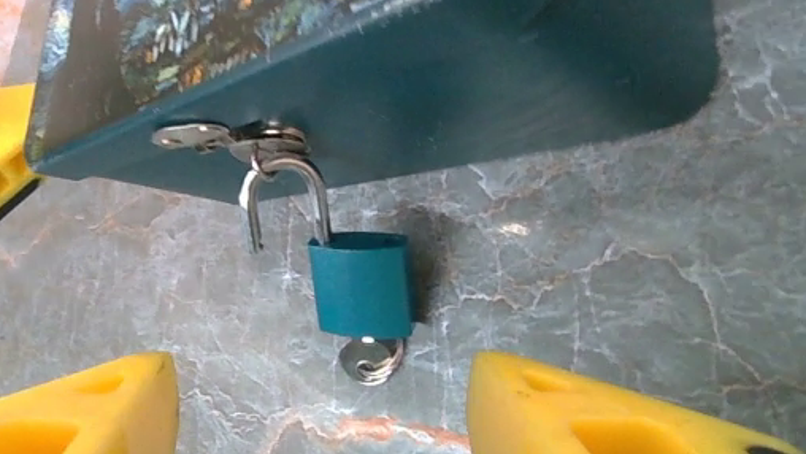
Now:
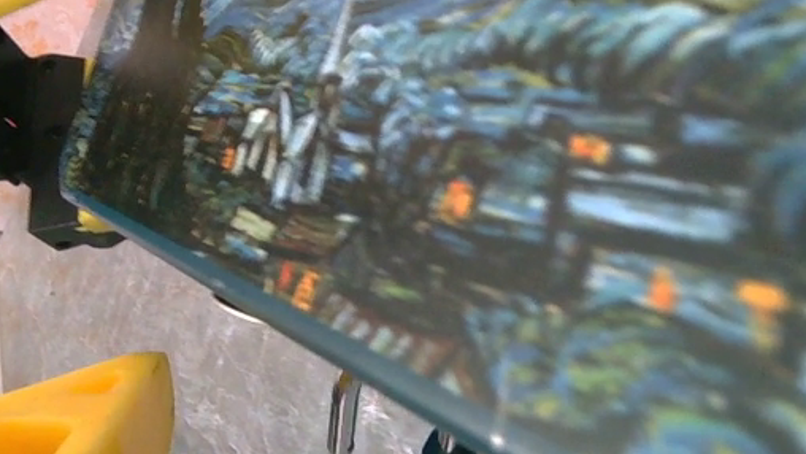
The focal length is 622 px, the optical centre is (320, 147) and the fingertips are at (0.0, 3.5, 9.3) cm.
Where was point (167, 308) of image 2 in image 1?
[119, 291]
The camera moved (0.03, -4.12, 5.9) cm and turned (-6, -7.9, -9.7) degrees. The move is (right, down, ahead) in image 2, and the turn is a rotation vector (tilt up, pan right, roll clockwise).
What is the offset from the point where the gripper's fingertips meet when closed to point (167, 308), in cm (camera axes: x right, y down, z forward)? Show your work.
In image 1: (119, 291)
Lens distortion: small
With the camera's turn undone = (119, 291) rotated by (6, 7.9, 9.7) degrees = (198, 193)
Disparity in y = 193 - 308 = -115 px
Pixels from centre = 193 - 147 = 46 px
Depth = (focal length * move down - pixels from centre * move ahead) / disparity = (622 * (-4.12) - 46 * 5.9) / (-115) = (-2562.64 - 271.4) / (-115) = -2834.04 / (-115) = 24.6 cm
Right of the camera = (x - centre x) * depth / focal length = (167 - 320) * 24.6 / 622 = -6.1 cm
Down from the camera = (y - centre y) * depth / focal length = (308 - 147) * 24.6 / 622 = 6.4 cm
From the fingertips = (right, down, depth) - fingertips = (-6.1, 6.4, 24.6) - (0.0, 3.5, 9.3) = (-6.1, 2.9, 15.3) cm
Between the fingers? no
